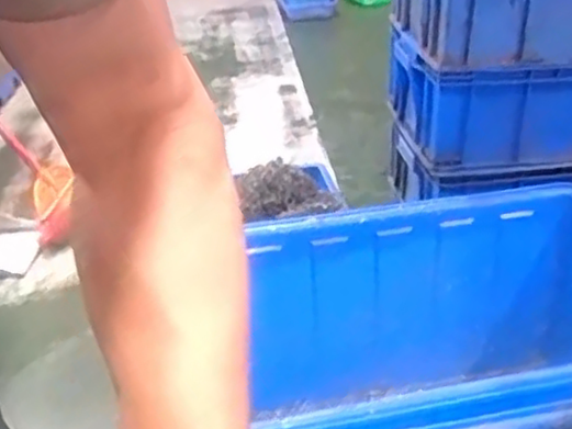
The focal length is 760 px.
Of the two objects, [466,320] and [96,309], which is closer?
[96,309]

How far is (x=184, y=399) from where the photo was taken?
0.334 metres

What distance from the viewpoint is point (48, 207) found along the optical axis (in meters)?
1.864

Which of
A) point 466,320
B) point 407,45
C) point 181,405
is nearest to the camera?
point 181,405

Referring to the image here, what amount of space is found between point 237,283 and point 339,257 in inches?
33.93

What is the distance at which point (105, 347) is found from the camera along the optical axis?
0.362 metres

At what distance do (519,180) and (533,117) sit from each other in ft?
0.351

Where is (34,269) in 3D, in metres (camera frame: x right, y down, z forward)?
(-0.558, 0.125, 1.702)

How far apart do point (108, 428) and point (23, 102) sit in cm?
142.7

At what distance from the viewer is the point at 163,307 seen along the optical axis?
346 millimetres

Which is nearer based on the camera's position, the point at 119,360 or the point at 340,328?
the point at 119,360

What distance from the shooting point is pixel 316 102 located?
266.6 cm

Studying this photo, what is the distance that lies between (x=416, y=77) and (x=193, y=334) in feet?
3.454

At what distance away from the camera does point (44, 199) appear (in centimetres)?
189.0

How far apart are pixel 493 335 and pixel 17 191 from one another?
1.405 meters

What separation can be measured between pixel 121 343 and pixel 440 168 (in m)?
1.031

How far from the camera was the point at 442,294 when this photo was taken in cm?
122.4

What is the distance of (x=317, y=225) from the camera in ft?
4.008

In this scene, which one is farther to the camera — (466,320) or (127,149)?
(466,320)

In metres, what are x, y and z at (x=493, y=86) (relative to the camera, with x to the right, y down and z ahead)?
(0.341, -0.209, 1.244)

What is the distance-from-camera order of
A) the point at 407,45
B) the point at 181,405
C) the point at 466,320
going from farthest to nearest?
the point at 407,45, the point at 466,320, the point at 181,405

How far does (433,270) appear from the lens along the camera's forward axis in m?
1.232

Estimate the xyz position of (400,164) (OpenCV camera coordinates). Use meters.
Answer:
(0.236, -0.102, 1.558)
